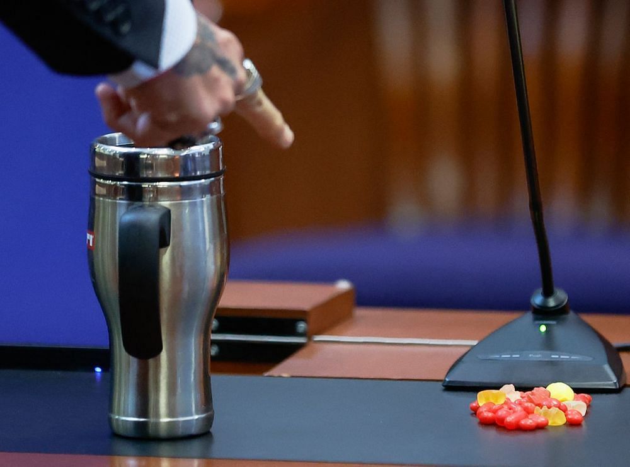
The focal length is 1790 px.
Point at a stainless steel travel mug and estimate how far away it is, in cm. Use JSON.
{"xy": [158, 279], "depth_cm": 107.5}
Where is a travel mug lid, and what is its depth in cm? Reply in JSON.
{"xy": [154, 161], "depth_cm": 111.8}
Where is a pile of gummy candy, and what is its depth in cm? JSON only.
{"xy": [530, 406], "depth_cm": 119.9}
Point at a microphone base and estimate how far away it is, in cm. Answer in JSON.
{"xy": [540, 356], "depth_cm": 131.0}
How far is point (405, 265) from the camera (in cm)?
187.3
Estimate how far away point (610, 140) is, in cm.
182.2
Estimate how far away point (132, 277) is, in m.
1.07
